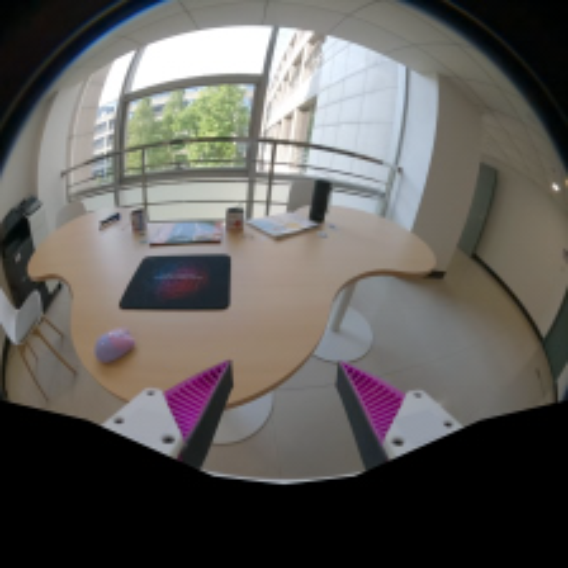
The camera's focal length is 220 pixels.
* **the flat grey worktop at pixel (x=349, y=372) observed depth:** Not in view
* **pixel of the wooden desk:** (x=280, y=318)
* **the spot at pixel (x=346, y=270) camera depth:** 710 millimetres
